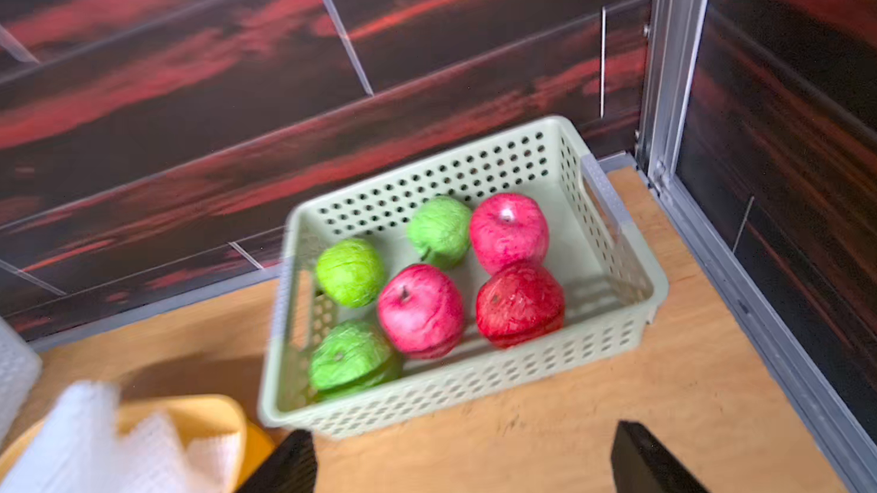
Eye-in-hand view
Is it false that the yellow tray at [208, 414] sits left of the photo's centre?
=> no
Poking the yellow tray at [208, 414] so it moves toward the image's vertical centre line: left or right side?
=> left
